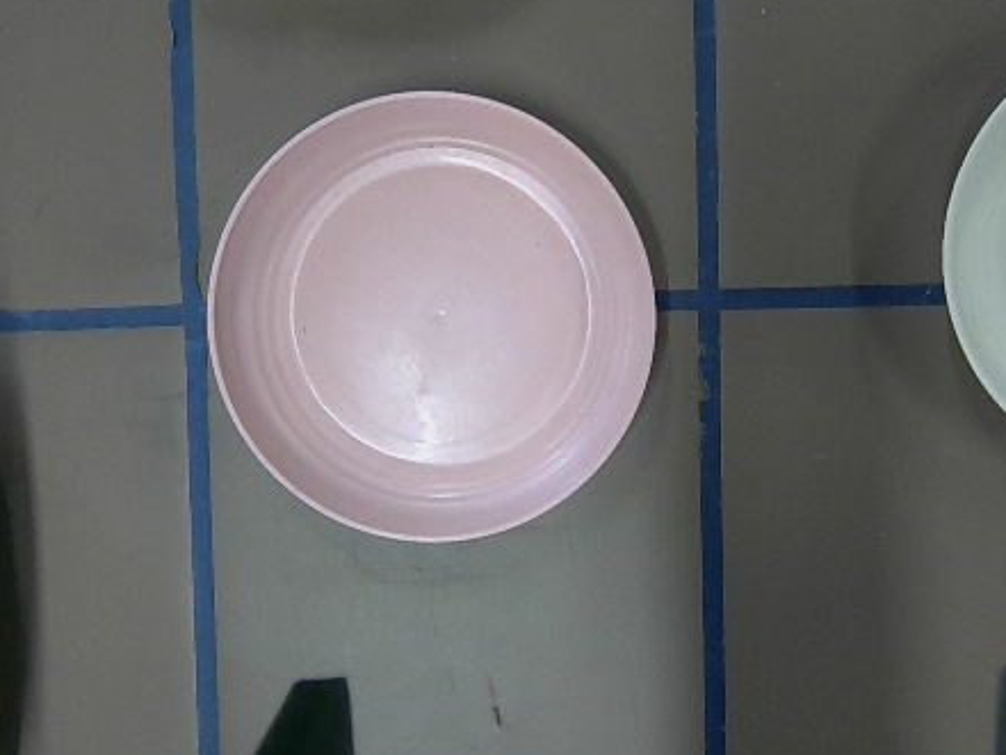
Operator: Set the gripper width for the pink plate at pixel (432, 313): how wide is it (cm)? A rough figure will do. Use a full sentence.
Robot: The estimated width of the pink plate at pixel (432, 313) is 20 cm.
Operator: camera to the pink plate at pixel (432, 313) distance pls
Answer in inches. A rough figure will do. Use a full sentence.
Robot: Along the camera's viewing axis, the pink plate at pixel (432, 313) is 20 in out.
